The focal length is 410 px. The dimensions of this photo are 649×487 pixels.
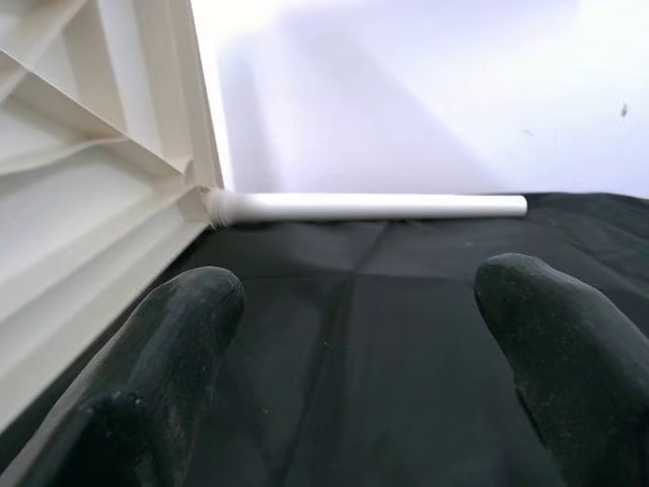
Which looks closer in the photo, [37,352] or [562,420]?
[562,420]

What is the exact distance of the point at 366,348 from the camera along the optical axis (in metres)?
0.263

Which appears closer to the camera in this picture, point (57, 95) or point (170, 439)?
point (170, 439)

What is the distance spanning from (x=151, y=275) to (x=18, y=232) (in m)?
0.137

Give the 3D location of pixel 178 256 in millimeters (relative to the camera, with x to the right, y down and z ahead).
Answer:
(-158, 21, 440)

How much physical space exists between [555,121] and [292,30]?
1.226 ft

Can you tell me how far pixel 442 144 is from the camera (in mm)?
576

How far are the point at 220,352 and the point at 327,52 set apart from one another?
22.40 inches

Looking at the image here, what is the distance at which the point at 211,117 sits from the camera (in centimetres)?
48.5

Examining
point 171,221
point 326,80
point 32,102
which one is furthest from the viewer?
point 326,80

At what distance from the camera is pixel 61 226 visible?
0.290m

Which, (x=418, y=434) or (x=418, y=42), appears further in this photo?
(x=418, y=42)

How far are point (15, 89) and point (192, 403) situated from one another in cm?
27.2

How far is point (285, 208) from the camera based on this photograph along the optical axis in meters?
0.541

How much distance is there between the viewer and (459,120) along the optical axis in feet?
1.837

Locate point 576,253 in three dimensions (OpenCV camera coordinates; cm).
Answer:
(24.1, 1.6, 39.7)

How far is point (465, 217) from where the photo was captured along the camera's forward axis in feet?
1.719

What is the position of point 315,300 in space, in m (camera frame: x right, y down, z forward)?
(-0.009, 0.051, 0.325)

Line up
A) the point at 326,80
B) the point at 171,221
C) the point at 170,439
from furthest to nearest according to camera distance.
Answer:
the point at 326,80, the point at 171,221, the point at 170,439

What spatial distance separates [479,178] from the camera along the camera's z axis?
0.577 metres

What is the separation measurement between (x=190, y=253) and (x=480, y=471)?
354mm

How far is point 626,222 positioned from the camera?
0.469 m

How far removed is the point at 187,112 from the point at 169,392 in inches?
16.40
